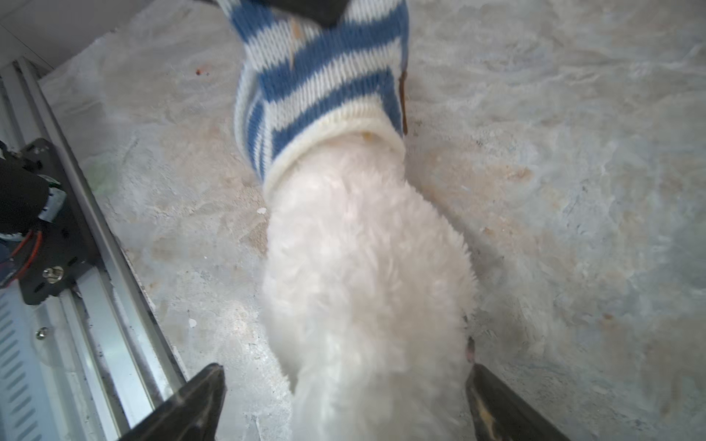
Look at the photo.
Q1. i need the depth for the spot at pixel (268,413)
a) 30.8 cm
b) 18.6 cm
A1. b) 18.6 cm

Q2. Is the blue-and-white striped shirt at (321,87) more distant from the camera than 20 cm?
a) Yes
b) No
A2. b) No

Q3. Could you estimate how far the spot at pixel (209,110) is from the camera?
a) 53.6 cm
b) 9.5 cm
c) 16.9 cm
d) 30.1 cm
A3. d) 30.1 cm

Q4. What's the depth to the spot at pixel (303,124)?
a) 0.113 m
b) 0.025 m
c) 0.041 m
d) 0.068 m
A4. a) 0.113 m

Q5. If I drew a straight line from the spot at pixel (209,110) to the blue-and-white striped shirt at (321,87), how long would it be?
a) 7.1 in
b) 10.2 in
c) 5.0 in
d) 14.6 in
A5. b) 10.2 in

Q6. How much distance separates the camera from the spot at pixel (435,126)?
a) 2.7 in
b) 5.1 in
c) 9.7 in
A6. c) 9.7 in

